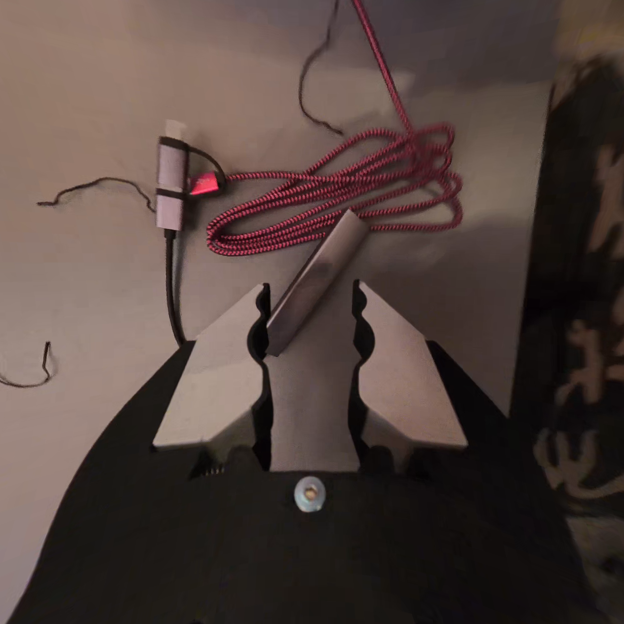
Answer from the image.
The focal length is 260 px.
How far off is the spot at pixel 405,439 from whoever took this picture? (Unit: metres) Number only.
0.062
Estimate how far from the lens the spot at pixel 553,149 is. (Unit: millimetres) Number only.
243
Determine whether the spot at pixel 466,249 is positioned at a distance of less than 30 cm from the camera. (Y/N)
Y.
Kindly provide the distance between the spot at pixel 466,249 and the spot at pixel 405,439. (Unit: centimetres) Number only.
16.5
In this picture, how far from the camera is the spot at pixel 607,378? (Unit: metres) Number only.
0.236
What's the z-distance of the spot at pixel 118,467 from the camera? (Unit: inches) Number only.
2.2
